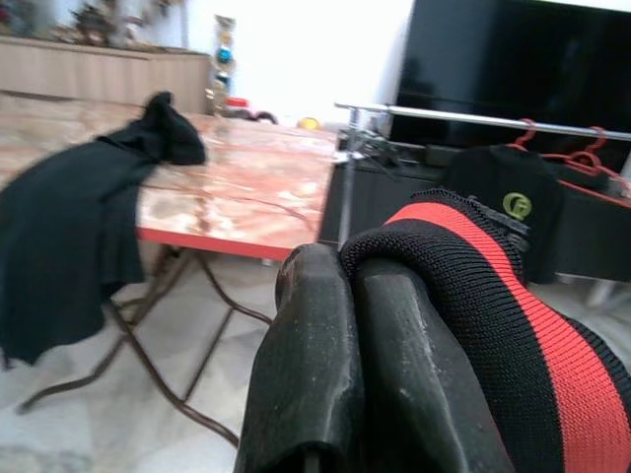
Input: Work out how far point 436,286 is from the camera's viewpoint. (in inches)
Output: 3.2 inches
Input: Quick one: depth of point 509,270 (inches)?
Output: 3.6 inches
Input: point 35,231 vs point 473,218, which is further away
Output: point 35,231
Input: i need the depth for point 610,396
(in inches)
Output: 3.4 inches
Input: What is the distance between the camera and point 386,303 (inches)?
Output: 2.8 inches
